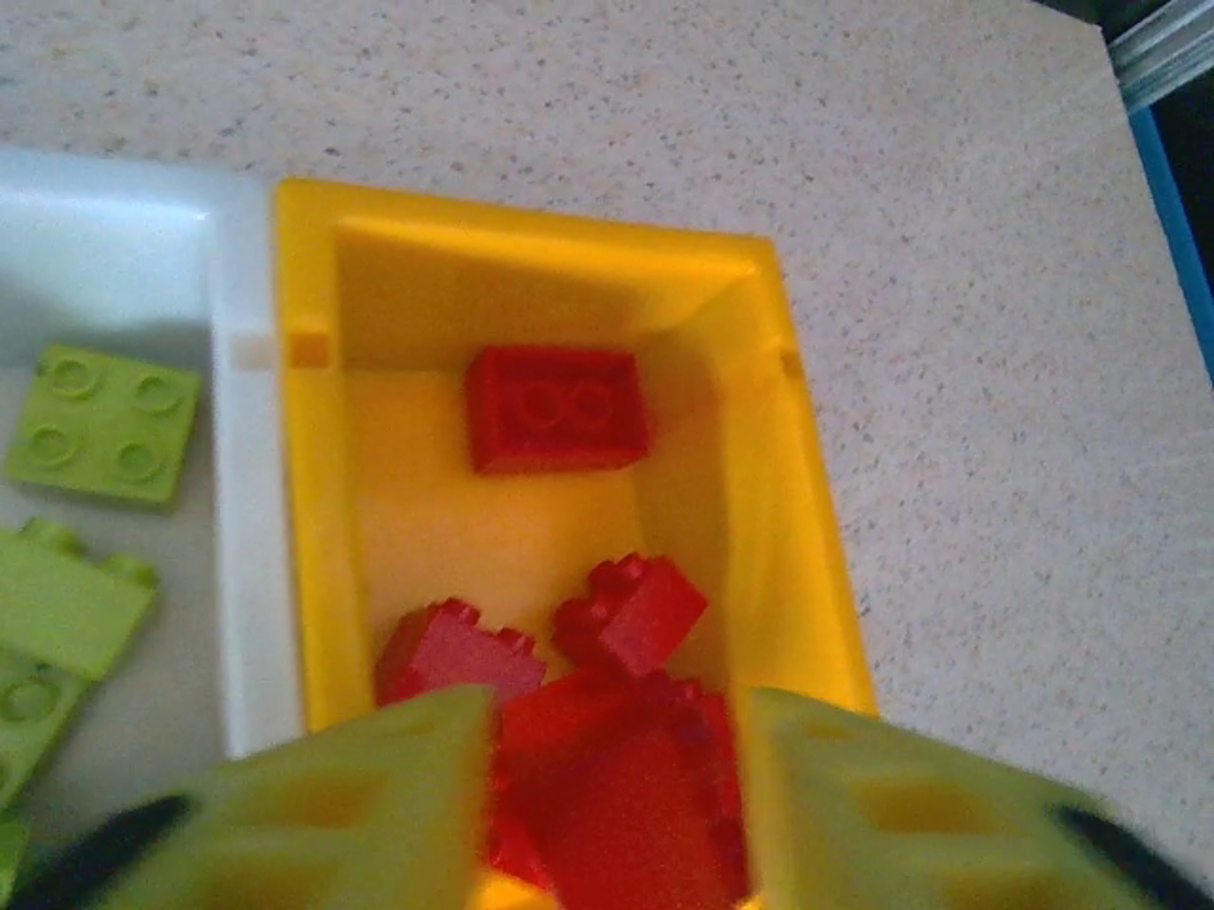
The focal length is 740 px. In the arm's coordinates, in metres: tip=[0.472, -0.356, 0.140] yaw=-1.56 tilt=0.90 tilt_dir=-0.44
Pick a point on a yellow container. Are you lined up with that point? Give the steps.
Yellow container: at (551, 236)
Spot straight below the gripper: (401, 703)
Offset right in the image ≈ 0.005 m
Offset up in the image ≈ 0.098 m
Image right, in the arm's axes = (cos(yaw), sin(yaw)) = (cos(-1.56), sin(-1.56)) = (0.011, -1.000)
Image up, in the arm's axes = (-sin(yaw), cos(yaw)) = (1.000, 0.011)
Move = offset right × image right + offset up × image up = 0.005 × (0.011, -1.000) + 0.098 × (1.000, 0.011) = (0.098, -0.004) m
New position = tip + move = (0.472, -0.356) + (0.098, -0.004) = (0.570, -0.360) m
Distance to move = √(0.098² + (-0.004)²) = 0.098 m
Lined up (within 0.02 m)? 0.098 ≥ 0.02, so no
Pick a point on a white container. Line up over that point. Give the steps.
White container: at (114, 247)
Spot straight below the gripper: (401, 703)
Offset right in the image ≈ -0.074 m
Offset up in the image ≈ 0.080 m
Image right, in the arm's axes = (cos(yaw), sin(yaw)) = (cos(-1.56), sin(-1.56)) = (0.011, -1.000)
Image up, in the arm's axes = (-sin(yaw), cos(yaw)) = (1.000, 0.011)
Move = offset right × image right + offset up × image up = -0.074 × (0.011, -1.000) + 0.080 × (1.000, 0.011) = (0.079, 0.075) m
New position = tip + move = (0.472, -0.356) + (0.079, 0.075) = (0.551, -0.281) m
Distance to move = √(0.079² + 0.075²) = 0.109 m
Lined up to begin with (within 0.02 m)? 0.109 ≥ 0.02, so no
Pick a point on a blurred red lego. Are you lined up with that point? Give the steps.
Blurred red lego: at (636, 816)
Spot straight below the gripper: (401, 703)
Offset right in the image ≈ 0.039 m
Offset up in the image ≈ -0.021 m
Image right, in the arm's axes = (cos(yaw), sin(yaw)) = (cos(-1.56), sin(-1.56)) = (0.011, -1.000)
Image up, in the arm's axes = (-sin(yaw), cos(yaw)) = (1.000, 0.011)
Move = offset right × image right + offset up × image up = 0.039 × (0.011, -1.000) + (-0.021) × (1.000, 0.011) = (-0.021, -0.039) m
New position = tip + move = (0.472, -0.356) + (-0.021, -0.039) = (0.451, -0.395) m
Distance to move = √((-0.021)² + (-0.039)²) = 0.044 m
Lined up (within 0.02 m)? 0.044 ≥ 0.02, so no
